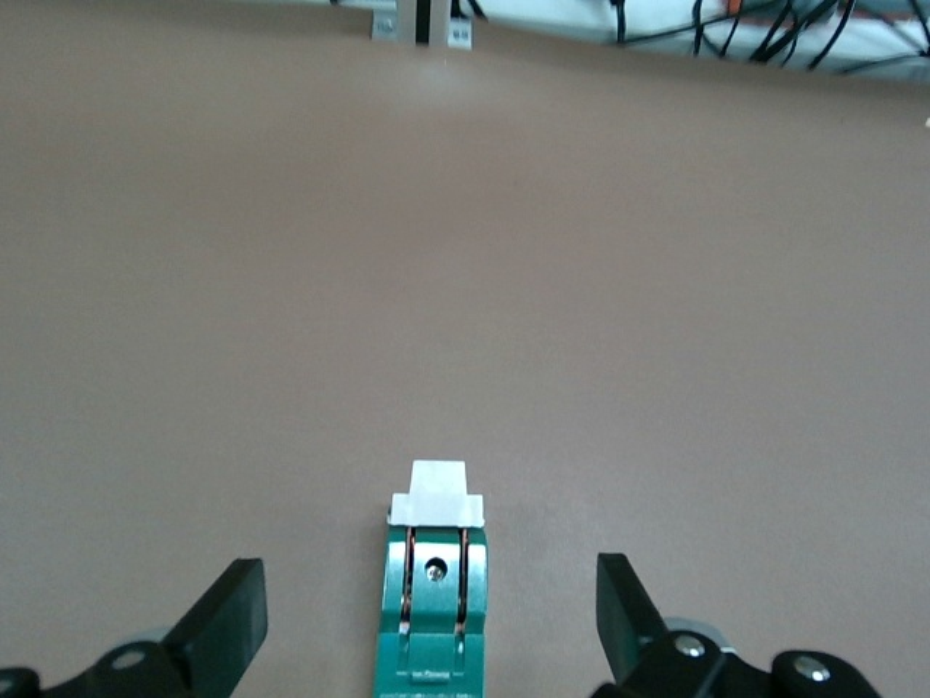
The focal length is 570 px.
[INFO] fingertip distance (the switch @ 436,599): 5.7 centimetres
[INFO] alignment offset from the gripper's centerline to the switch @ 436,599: left: 0.2 centimetres / down: 3.5 centimetres
